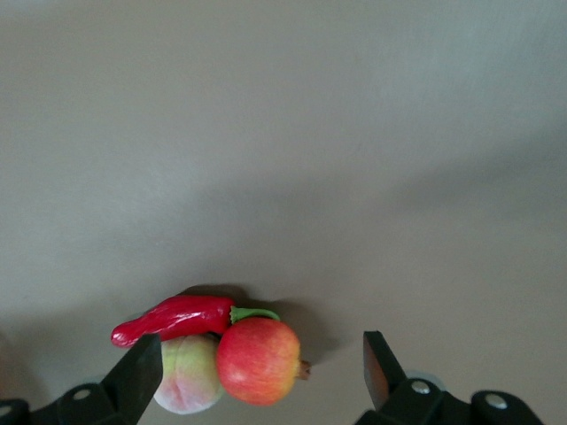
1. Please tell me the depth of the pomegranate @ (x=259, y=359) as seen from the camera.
Depth: 29.1 cm.
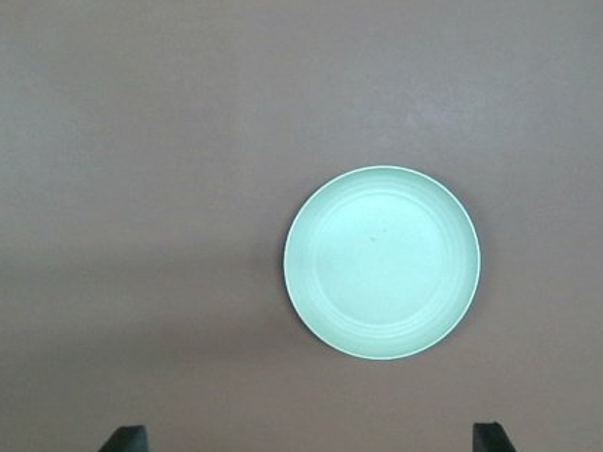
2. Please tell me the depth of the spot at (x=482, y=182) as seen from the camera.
Depth: 62.6 cm.
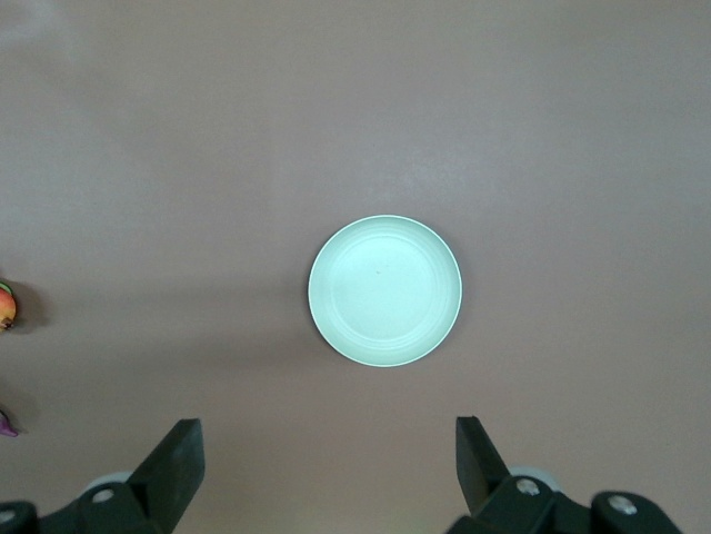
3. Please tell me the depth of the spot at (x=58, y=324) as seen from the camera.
Depth: 65.1 cm.
